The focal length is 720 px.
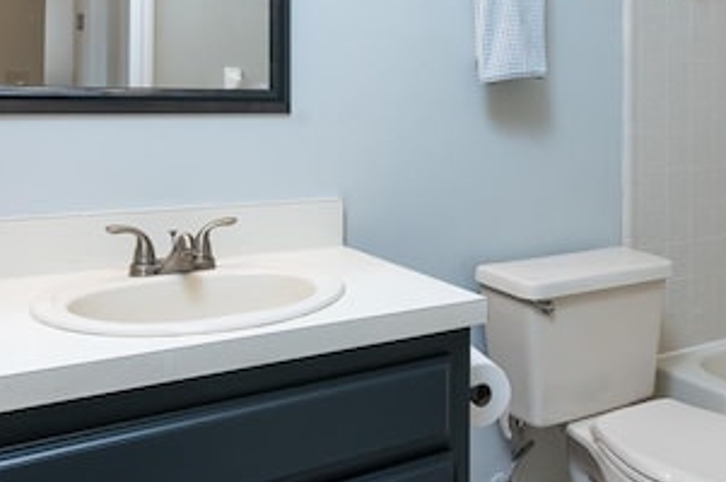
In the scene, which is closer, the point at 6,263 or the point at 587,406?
the point at 6,263

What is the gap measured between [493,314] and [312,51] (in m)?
0.74

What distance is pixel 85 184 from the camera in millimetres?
1356

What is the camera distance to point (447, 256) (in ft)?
5.70

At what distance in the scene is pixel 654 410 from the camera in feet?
5.37

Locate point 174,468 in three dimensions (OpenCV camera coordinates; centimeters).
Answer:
(-23, 28, 94)

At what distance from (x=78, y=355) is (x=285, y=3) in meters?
0.85

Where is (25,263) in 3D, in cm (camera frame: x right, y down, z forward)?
(-58, 3, 131)

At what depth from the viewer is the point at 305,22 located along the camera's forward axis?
1490mm

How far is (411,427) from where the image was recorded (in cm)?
109

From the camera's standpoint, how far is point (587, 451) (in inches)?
70.3

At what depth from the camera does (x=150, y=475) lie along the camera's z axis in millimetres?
925

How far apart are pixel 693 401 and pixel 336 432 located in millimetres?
1260

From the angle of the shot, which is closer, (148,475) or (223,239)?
(148,475)

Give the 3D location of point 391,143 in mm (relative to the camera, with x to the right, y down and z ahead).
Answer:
(69, -226, 1620)

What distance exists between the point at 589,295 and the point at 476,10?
2.36 ft

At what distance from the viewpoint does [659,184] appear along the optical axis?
2008 mm

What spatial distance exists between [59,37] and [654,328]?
4.84 ft

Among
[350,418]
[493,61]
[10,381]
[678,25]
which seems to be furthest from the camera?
[678,25]

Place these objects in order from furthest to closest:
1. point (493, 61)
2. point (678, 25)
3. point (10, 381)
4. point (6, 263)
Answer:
1. point (678, 25)
2. point (493, 61)
3. point (6, 263)
4. point (10, 381)

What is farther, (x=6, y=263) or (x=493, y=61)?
(x=493, y=61)

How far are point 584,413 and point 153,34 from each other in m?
1.28

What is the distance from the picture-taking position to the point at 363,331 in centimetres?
103
